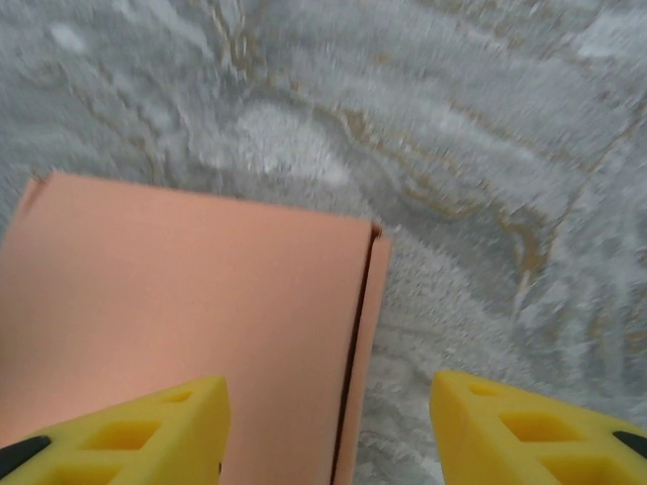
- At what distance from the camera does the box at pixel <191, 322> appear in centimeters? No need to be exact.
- It's roughly 14 centimetres from the lens.
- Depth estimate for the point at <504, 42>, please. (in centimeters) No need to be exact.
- That's 20 centimetres.
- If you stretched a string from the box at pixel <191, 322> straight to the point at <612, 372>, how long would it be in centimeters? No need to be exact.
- Close to 16 centimetres.
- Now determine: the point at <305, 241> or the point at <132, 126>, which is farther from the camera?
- The point at <132, 126>, it's more distant.
